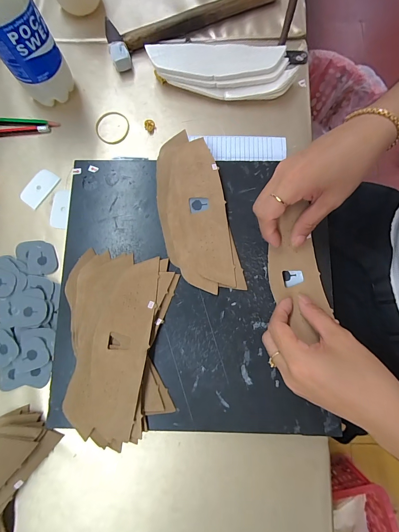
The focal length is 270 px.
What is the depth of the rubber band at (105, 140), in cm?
36.8
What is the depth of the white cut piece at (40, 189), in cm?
35.4
